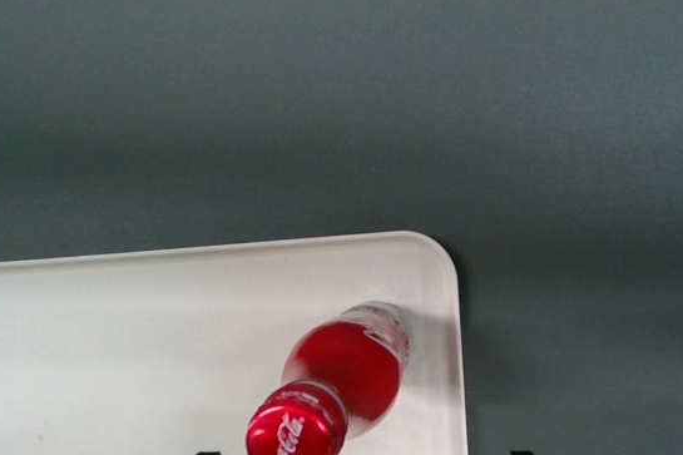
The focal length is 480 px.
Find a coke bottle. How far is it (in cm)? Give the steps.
Position in the image: (346, 370)
Edges: (292, 350), (366, 430)
Span in the image = sqrt((366 - 292)^2 + (430 - 350)^2) = 109 px
True span: about 4.7 cm
Depth = focal length * true span / span in the image = 480 * 4.7 / 109 = 20.7 cm
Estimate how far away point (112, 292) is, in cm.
33.8
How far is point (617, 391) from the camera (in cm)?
31.8
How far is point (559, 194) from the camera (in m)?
0.313
